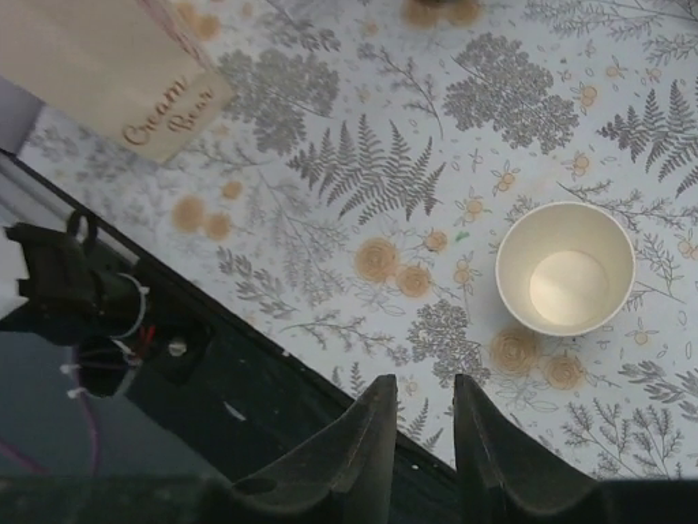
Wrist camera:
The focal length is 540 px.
> which way from the paper bag at (111, 55) is the gripper in the image, left or right?
right
> In the picture, would the paper bag at (111, 55) be moved right or left to get to the takeout coffee cup at (566, 258)?
right
> For reaching the paper bag at (111, 55), does the takeout coffee cup at (566, 258) go up or down in the picture?
up
